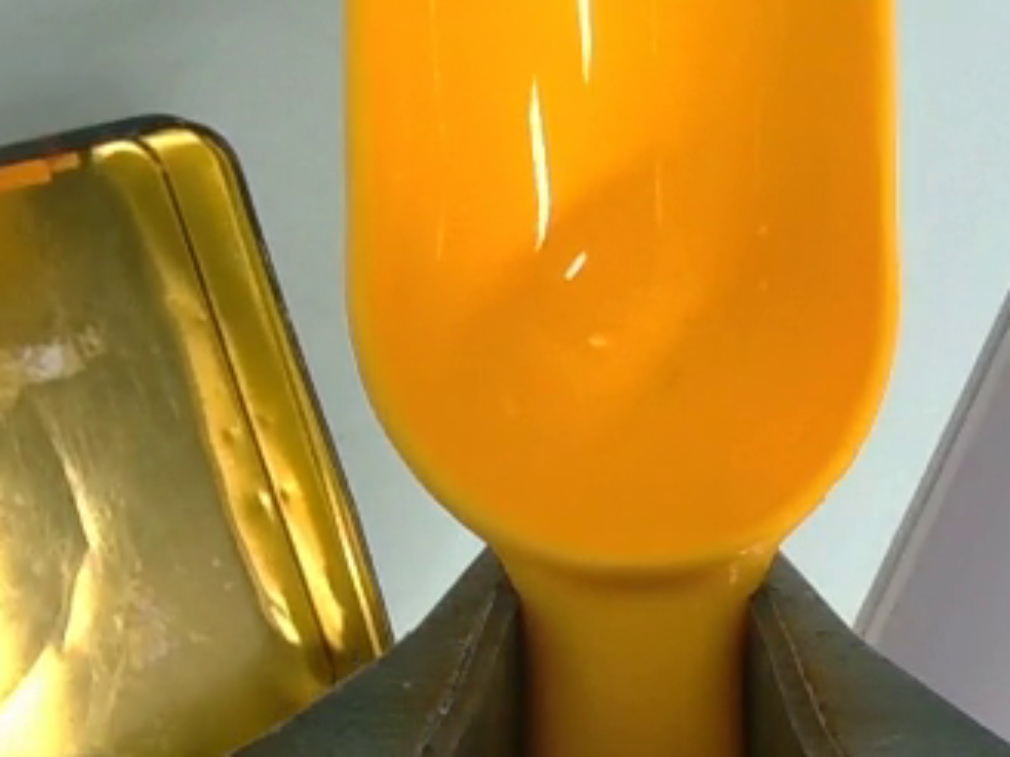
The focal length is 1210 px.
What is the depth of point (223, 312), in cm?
30.6
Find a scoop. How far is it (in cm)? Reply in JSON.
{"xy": [620, 112], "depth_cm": 11.7}
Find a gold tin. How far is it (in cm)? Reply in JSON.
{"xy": [177, 589], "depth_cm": 31.3}
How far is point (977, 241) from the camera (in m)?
0.53
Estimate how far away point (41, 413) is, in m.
0.28
